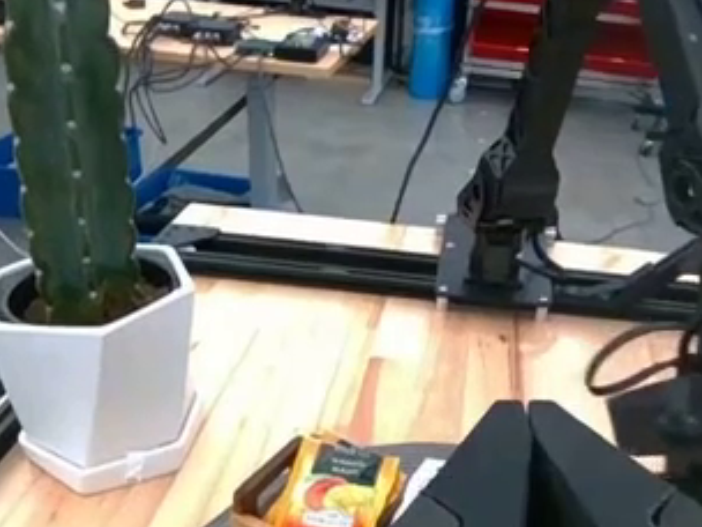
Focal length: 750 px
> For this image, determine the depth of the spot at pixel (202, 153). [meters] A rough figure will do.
3.53 meters
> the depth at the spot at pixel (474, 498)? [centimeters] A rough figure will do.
7 centimeters
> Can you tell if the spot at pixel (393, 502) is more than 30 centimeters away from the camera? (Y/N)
Y
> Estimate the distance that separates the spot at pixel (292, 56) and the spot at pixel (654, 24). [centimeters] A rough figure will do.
164 centimeters
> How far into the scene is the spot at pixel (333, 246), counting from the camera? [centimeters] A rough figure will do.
87 centimeters
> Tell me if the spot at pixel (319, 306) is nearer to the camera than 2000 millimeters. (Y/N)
Y
